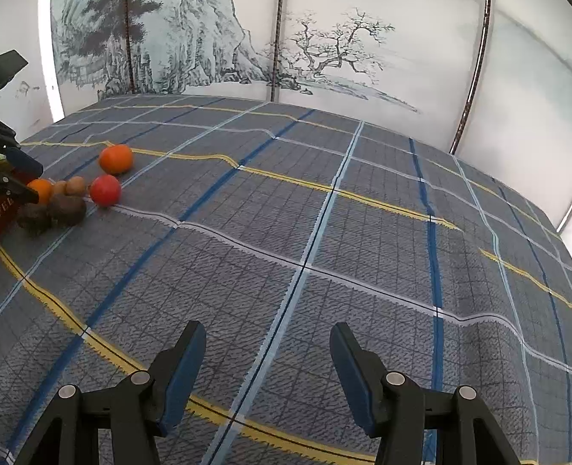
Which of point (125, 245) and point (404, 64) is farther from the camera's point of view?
point (404, 64)

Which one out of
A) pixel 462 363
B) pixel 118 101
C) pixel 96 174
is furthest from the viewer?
pixel 118 101

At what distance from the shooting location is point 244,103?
512 mm

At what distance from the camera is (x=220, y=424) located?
95 millimetres

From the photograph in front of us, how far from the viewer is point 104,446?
71mm

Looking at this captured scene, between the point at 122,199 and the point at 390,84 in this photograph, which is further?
the point at 390,84

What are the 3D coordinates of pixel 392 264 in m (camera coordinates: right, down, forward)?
(0.082, 0.023, 0.190)

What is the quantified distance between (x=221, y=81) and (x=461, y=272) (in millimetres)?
734

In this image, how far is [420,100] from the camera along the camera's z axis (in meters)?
0.520

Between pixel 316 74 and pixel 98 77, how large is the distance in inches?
31.04

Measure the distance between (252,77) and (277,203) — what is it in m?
0.570

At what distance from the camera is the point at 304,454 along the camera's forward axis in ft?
0.289

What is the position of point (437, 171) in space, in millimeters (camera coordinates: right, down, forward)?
(244, -103, 365)

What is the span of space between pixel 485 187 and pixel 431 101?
27.0cm

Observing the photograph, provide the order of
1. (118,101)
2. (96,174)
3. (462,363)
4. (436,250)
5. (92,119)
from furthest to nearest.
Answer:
1. (118,101)
2. (92,119)
3. (96,174)
4. (436,250)
5. (462,363)

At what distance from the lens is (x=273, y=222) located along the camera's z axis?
0.212 m

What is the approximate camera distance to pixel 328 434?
9.6cm

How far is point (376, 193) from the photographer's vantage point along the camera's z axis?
27.2cm

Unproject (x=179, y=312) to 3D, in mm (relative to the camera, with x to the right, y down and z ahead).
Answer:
(-62, 46, 139)

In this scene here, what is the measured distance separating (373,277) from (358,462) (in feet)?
0.401

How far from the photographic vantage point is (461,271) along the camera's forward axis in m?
0.193

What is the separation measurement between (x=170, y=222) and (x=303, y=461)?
0.616ft

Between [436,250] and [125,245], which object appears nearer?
[125,245]
